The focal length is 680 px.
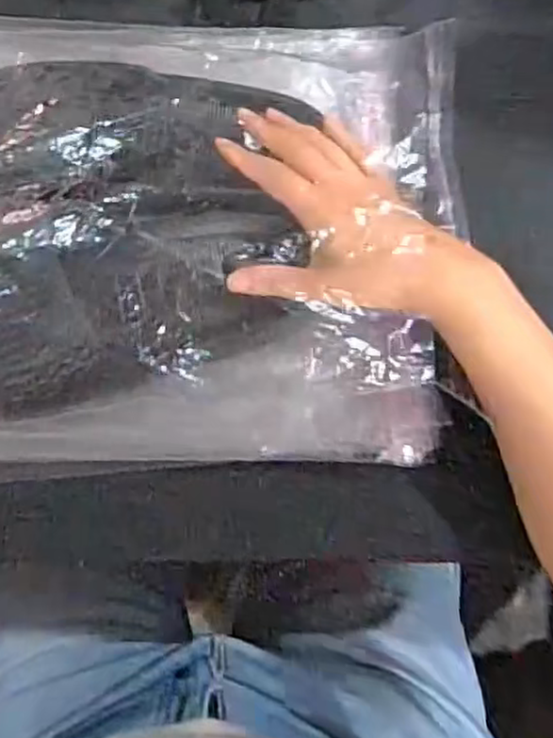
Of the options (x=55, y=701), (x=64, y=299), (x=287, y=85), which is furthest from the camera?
(x=55, y=701)

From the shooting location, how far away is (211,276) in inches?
16.86

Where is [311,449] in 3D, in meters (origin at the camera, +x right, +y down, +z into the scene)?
(0.016, 0.041, 0.434)

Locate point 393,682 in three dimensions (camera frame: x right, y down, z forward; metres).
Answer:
(0.076, 0.215, 0.585)

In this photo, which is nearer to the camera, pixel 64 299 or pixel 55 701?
pixel 64 299

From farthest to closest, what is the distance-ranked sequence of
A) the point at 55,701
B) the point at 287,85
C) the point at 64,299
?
the point at 55,701
the point at 287,85
the point at 64,299

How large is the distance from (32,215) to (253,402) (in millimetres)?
179

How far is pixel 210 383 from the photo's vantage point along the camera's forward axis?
1.428 feet

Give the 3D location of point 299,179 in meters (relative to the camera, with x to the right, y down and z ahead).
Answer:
(0.013, -0.118, 0.404)

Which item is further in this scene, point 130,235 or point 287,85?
point 287,85

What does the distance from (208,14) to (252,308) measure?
9.11 inches

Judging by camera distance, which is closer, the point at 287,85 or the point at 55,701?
the point at 287,85

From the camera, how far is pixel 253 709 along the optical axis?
1.793 feet

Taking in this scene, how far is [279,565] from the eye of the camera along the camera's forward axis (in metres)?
0.607

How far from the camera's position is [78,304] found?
1.335 feet

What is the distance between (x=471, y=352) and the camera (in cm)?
39.9

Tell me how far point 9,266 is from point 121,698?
1.097 ft

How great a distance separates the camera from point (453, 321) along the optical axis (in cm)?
39.7

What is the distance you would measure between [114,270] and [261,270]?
9.2cm

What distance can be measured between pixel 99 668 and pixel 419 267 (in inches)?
15.12

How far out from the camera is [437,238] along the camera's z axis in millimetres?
386

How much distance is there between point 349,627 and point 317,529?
7.1cm

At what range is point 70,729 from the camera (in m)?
0.537
